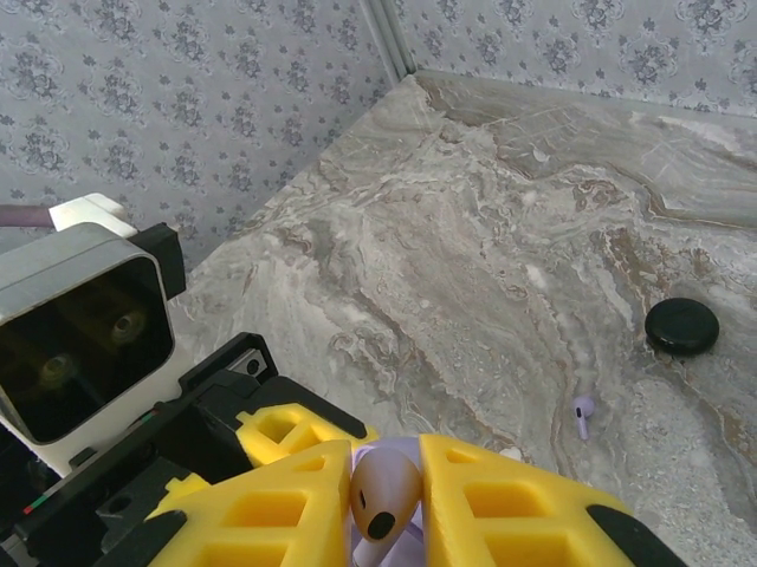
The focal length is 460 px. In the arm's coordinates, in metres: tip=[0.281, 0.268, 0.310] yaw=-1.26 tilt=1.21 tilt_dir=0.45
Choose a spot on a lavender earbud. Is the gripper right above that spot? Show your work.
Lavender earbud: pixel (385, 490)
Where the gripper would land: (385, 458)
Error right in the picture ~ 0.003 m
Error up in the picture ~ -0.008 m
Picture right, in the arm's axes = (cos(yaw), sin(yaw)) = (cos(-1.26), sin(-1.26)) = (0.306, -0.952)
Picture up, in the arm's axes = (-sin(yaw), cos(yaw)) = (0.952, 0.306)
Move = error right * picture right + error up * picture up = 0.003 * (0.306, -0.952) + (-0.008) * (0.952, 0.306) = (-0.007, -0.005) m
Target = tip + move = (0.281, 0.268) + (-0.007, -0.005) = (0.274, 0.263) m
Length of the move = sqrt((-0.007)**2 + (-0.005)**2) = 0.009 m
Lined up (within 0.02 m)? 0.009 < 0.02, so yes
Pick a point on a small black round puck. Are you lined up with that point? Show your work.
Small black round puck: pixel (680, 325)
Where the gripper would land: (385, 458)
Error right in the picture ~ 0.146 m
Error up in the picture ~ 0.176 m
Picture right, in the arm's axes = (cos(yaw), sin(yaw)) = (cos(-1.26), sin(-1.26)) = (0.306, -0.952)
Picture up, in the arm's axes = (-sin(yaw), cos(yaw)) = (0.952, 0.306)
Move = error right * picture right + error up * picture up = 0.146 * (0.306, -0.952) + 0.176 * (0.952, 0.306) = (0.212, -0.085) m
Target = tip + move = (0.281, 0.268) + (0.212, -0.085) = (0.493, 0.183) m
Length of the move = sqrt(0.212**2 + (-0.085)**2) = 0.228 m
Lined up (within 0.02 m)? 0.228 >= 0.02, so no
